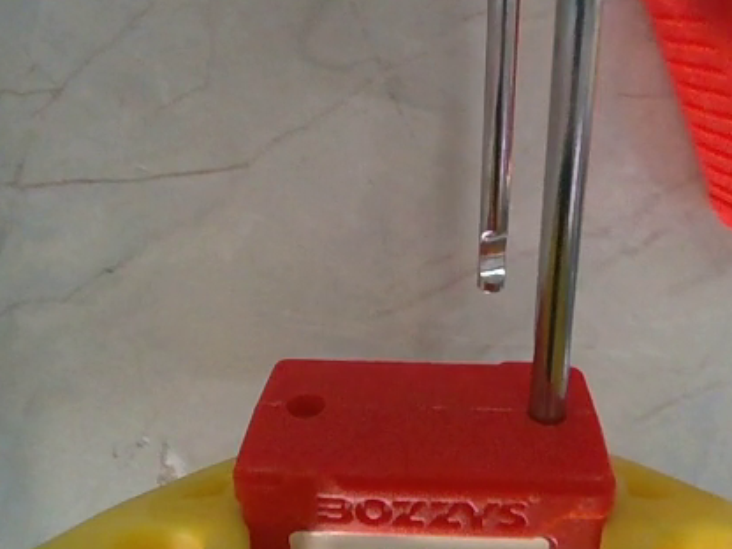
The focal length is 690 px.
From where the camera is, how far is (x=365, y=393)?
80 millimetres

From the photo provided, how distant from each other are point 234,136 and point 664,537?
0.072 meters

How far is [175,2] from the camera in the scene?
8.9cm

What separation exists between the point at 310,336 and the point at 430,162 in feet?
0.109

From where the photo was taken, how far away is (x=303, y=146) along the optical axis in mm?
98

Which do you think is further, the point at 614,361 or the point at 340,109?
the point at 614,361

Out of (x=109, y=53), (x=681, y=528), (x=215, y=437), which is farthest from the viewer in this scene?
(x=215, y=437)

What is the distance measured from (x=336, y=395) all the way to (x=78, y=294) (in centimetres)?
4.6

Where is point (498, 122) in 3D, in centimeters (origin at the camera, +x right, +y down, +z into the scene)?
(1.9, -2.2, 9.6)

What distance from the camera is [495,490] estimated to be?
6.8cm

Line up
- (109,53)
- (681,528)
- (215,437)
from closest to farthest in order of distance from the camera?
1. (681,528)
2. (109,53)
3. (215,437)

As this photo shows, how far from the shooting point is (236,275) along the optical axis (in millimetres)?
105

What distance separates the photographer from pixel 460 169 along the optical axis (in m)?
0.103

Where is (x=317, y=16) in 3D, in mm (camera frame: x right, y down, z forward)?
(-6, -34, 91)

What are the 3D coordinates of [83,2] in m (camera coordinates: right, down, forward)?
(-0.035, -0.034, 0.088)

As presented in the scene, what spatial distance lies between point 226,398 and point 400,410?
45 millimetres

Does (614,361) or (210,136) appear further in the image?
(614,361)

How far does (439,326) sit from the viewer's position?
0.113 metres

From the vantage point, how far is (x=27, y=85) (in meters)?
0.091

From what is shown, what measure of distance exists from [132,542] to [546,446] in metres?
0.043

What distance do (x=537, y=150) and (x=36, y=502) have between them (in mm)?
98

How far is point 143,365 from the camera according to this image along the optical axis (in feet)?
0.359

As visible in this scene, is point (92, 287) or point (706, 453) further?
point (706, 453)
